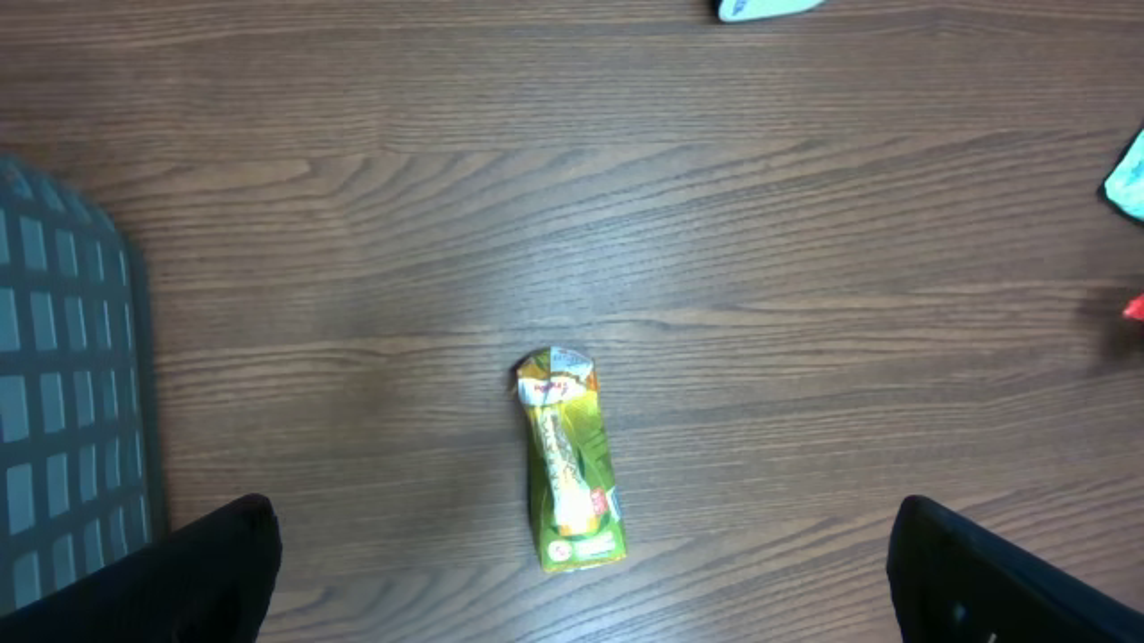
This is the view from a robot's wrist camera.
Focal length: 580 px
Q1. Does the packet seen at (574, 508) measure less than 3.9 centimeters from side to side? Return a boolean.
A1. False

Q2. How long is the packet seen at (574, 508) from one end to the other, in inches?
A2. Best guess, 5.5 inches.

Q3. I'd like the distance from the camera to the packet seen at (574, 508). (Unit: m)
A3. That's 0.357 meters.

